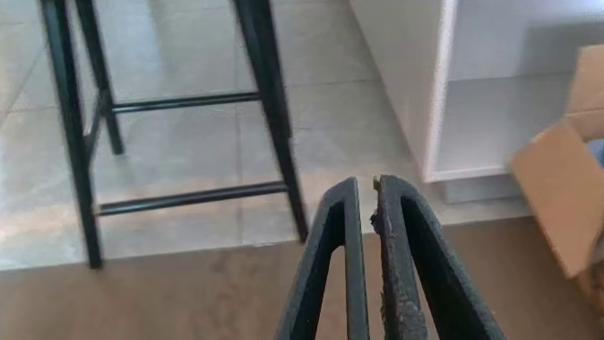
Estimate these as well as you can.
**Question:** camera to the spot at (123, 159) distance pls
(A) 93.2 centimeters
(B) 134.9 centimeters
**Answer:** B

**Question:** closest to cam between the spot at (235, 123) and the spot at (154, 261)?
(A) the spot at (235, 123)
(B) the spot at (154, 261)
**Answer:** B

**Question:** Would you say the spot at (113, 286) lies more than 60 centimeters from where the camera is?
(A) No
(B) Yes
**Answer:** B

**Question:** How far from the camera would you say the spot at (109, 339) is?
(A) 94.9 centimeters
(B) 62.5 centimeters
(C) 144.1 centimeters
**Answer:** A

